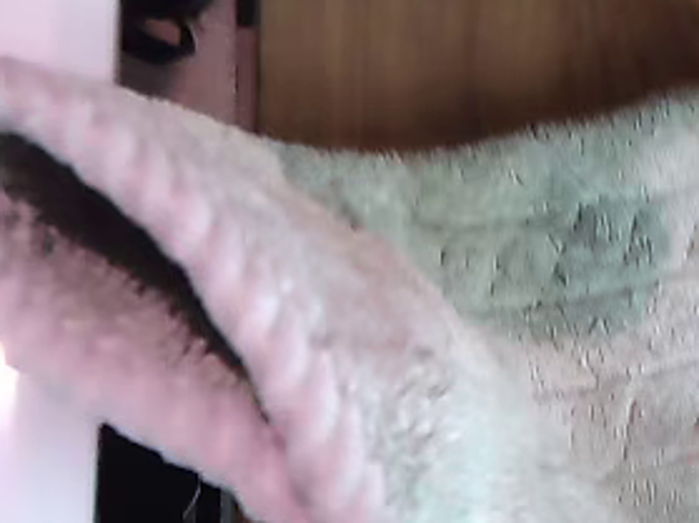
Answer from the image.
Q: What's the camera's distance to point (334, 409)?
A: The camera is 11.2 cm from point (334, 409).
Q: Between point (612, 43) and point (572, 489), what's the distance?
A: approx 11.7 cm
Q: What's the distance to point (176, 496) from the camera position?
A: 25.7 cm or so.
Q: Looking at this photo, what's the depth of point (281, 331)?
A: About 11.3 cm from the camera.
